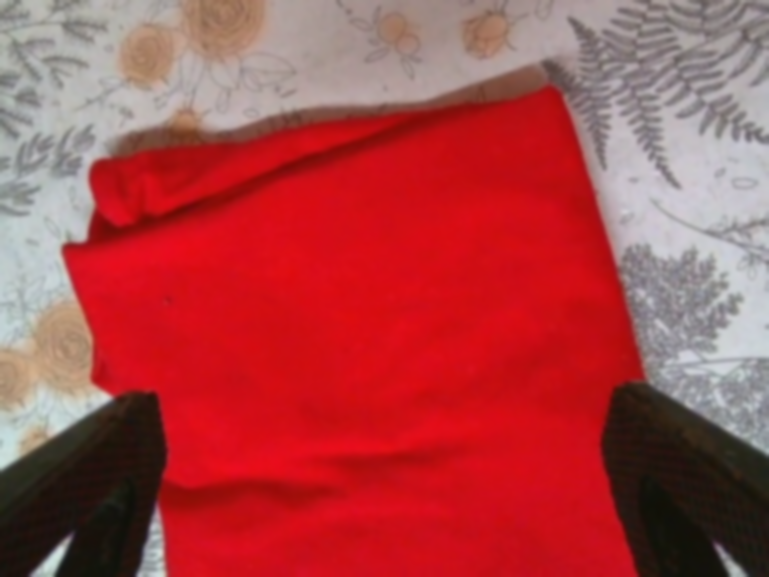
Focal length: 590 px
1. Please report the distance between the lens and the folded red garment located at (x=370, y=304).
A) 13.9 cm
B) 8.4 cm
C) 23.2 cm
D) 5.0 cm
C
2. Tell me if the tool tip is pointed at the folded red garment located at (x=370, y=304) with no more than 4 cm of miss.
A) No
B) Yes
A
